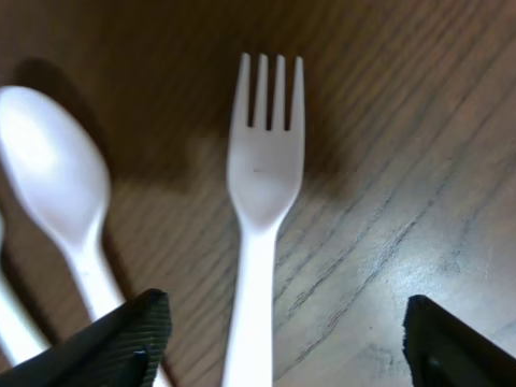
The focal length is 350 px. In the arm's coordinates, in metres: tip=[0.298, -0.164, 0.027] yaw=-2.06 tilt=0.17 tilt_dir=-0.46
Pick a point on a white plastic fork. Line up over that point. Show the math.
White plastic fork: pixel (264, 151)
Where the gripper would land: (285, 256)
Offset right in the picture ≈ -0.008 m
Offset up in the picture ≈ 0.040 m
Picture right, in the arm's axes = (cos(yaw), sin(yaw)) = (cos(-2.06), sin(-2.06)) = (-0.470, -0.883)
Picture up, in the arm's axes = (-sin(yaw), cos(yaw)) = (0.883, -0.470)
Move = offset right × picture right + offset up × picture up = -0.008 × (-0.470, -0.883) + 0.040 × (0.883, -0.470) = (0.039, -0.012) m
Target = tip + move = (0.298, -0.164) + (0.039, -0.012) = (0.337, -0.176) m
Length of the move = √(0.039² + (-0.012)²) = 0.041 m
Lined up before moving (within 0.02 m)? 0.041 ≥ 0.02, so no
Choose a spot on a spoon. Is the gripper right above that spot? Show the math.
Spoon: pixel (53, 162)
Where the gripper would land: (285, 256)
Offset right in the picture ≈ -0.081 m
Offset up in the picture ≈ 0.036 m
Picture right, in the arm's axes = (cos(yaw), sin(yaw)) = (cos(-2.06), sin(-2.06)) = (-0.470, -0.883)
Picture up, in the arm's axes = (-sin(yaw), cos(yaw)) = (0.883, -0.470)
Move = offset right × picture right + offset up × picture up = -0.081 × (-0.470, -0.883) + 0.036 × (0.883, -0.470) = (0.070, 0.055) m
Target = tip + move = (0.298, -0.164) + (0.070, 0.055) = (0.368, -0.109) m
Length of the move = √(0.070² + 0.055²) = 0.089 m
Lined up (within 0.02 m)? 0.089 ≥ 0.02, so no
